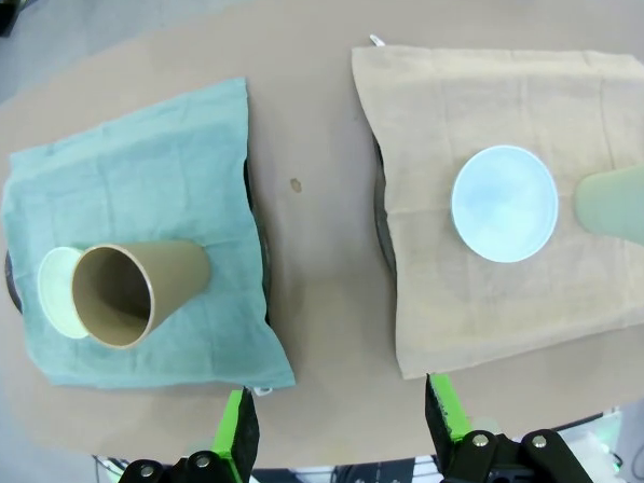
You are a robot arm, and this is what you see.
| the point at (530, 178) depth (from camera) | 338 millimetres. |
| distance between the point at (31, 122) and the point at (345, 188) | 419 millimetres. |
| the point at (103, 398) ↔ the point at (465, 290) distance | 476 millimetres. |
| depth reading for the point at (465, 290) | 378 millimetres. |
